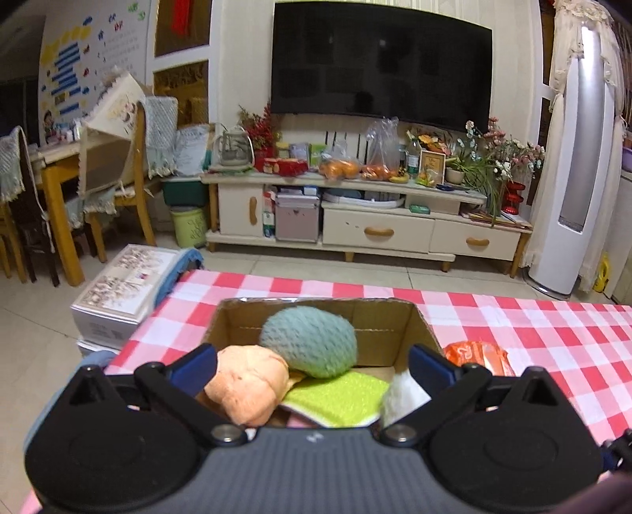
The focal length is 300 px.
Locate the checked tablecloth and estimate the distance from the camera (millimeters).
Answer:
(533, 336), 393 millimeters

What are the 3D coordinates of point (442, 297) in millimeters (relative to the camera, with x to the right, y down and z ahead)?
(228, 33, 491)

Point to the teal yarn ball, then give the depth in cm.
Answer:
[309, 342], 25.9 cm

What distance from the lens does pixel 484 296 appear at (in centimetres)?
49.3

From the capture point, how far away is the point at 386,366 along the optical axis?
1.132 feet

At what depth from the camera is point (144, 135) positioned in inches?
41.58

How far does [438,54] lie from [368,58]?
14.42 inches

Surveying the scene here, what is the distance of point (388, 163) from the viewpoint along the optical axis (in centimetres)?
125.7

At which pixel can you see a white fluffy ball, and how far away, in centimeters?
[399,399], 19.1 centimeters

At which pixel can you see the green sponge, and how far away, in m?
(339,399), 0.236 m

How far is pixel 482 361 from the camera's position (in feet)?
0.84

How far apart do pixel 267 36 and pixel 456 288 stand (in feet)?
5.24

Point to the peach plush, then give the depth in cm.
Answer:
(249, 383), 21.2 cm

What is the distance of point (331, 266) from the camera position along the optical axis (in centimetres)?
140.5

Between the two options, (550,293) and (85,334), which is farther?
(550,293)

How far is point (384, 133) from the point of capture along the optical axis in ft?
3.90

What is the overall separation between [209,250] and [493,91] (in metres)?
1.78

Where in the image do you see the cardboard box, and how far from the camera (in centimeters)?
(232, 320), 30.3 centimeters

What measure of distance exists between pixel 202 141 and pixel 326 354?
1534 mm

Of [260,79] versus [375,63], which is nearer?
[375,63]

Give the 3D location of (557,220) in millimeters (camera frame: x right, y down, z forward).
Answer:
(1236, -300, 1097)

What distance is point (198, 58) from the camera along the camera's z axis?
3.934ft

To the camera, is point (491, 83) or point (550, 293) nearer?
point (491, 83)
